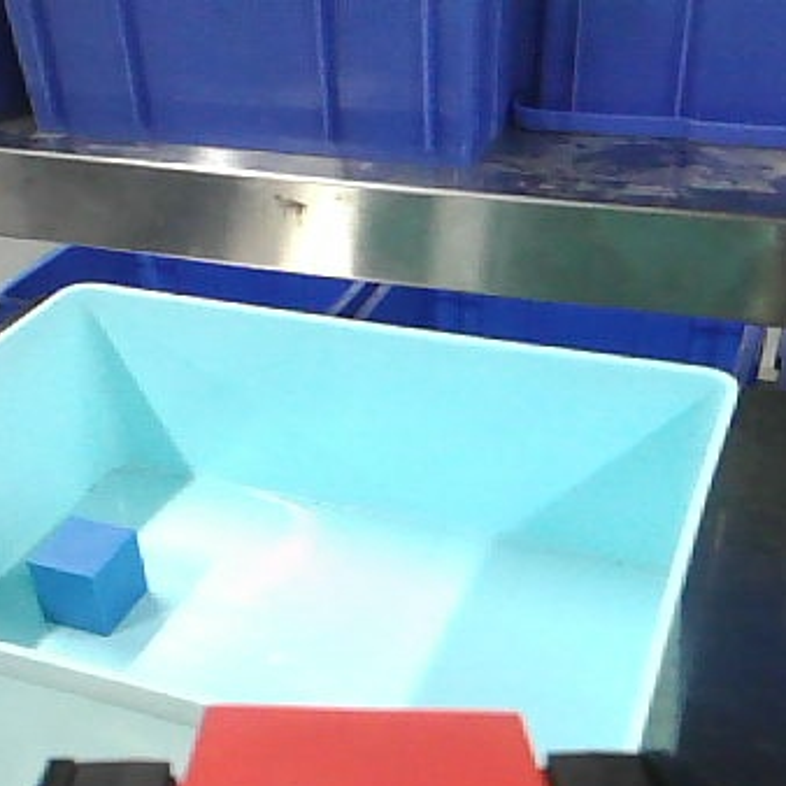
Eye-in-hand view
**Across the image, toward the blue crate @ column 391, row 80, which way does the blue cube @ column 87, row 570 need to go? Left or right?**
right

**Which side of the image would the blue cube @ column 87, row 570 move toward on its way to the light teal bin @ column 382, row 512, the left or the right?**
right

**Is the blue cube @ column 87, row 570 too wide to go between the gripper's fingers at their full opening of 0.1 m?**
no

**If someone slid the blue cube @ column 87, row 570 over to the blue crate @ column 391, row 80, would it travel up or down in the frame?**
up

